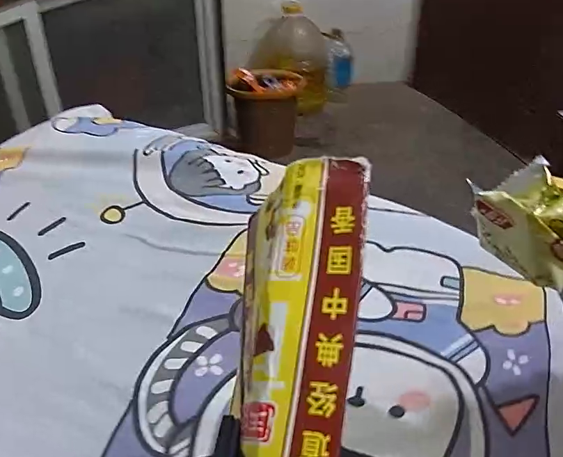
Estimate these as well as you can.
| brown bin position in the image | (264, 115) |
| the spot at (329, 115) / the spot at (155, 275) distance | 1.62 m |
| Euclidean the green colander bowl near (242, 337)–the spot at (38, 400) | Not in this picture |
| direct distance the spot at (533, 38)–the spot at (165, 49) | 1.37 m |
